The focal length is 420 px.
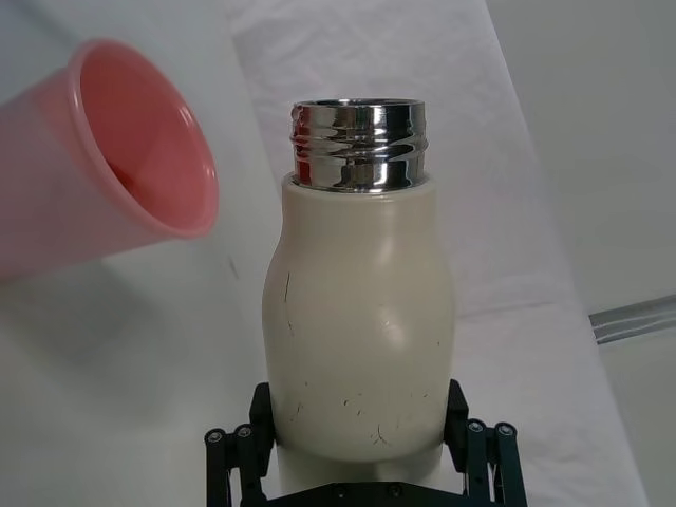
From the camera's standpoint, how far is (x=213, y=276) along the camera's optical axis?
12.15 inches

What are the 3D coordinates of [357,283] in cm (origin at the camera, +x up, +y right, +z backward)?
(-0.7, 0.5, -12.2)

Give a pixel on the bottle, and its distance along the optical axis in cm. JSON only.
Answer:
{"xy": [359, 338], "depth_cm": 12.5}

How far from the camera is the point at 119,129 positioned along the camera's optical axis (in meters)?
0.162

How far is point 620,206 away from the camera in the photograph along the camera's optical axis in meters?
0.692

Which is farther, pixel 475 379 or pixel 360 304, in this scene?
pixel 475 379

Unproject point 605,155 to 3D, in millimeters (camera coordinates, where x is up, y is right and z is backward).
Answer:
(175, 443, -691)

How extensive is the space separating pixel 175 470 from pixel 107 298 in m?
0.096

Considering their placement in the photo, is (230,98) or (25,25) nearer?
(25,25)

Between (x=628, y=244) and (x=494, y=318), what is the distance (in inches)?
14.09

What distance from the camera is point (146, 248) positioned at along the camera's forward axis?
9.65 inches

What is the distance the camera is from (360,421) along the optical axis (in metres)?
0.138

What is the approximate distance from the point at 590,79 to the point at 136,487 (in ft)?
2.678

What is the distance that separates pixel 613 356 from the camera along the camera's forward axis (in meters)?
0.707

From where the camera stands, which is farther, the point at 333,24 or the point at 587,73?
the point at 587,73

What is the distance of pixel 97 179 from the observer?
4.41 inches

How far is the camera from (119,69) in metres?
0.140
